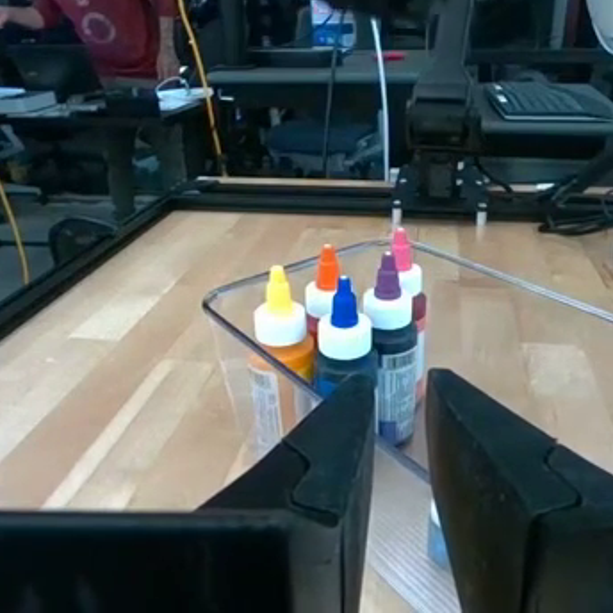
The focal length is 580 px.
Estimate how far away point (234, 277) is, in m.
0.590
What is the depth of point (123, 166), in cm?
223.2
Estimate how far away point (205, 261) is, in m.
0.625
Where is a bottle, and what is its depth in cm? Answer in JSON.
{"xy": [387, 303], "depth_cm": 28.6}
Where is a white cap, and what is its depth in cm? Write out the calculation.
Pixel: (343, 343)
Endpoints: (318, 337), (371, 337)
Apparent size = 371 - 318 = 53 px
True size ≈ 2.7 cm
Distance from the camera = focal length * true size / apparent size = 580 * 2.7 / 53 = 29.5 cm
